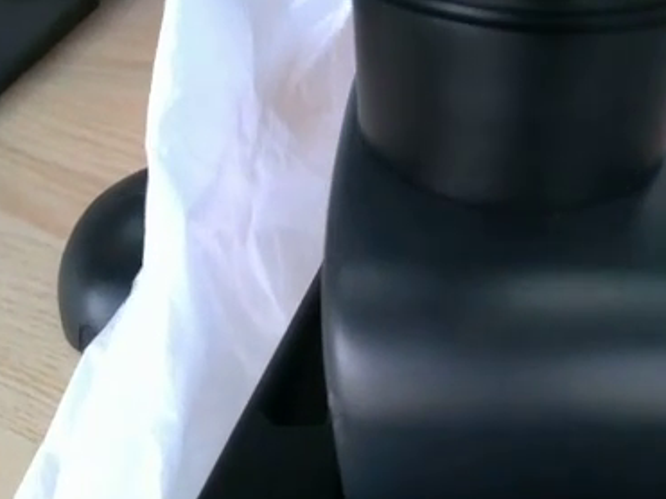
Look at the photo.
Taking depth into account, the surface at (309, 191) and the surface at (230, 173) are 2.7 cm apart.
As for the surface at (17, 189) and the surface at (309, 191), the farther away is the surface at (17, 189).
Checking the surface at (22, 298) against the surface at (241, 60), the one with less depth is the surface at (241, 60).
